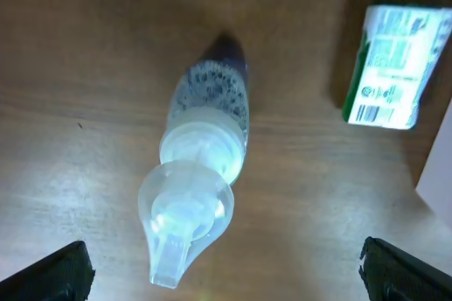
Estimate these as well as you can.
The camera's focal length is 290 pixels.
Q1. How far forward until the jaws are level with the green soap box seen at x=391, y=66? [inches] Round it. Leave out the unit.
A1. 5

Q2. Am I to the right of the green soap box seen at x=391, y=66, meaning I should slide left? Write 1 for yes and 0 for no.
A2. 0

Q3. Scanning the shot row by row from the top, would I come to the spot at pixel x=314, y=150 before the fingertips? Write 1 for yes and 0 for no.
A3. 1

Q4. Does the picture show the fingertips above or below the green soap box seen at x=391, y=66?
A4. below

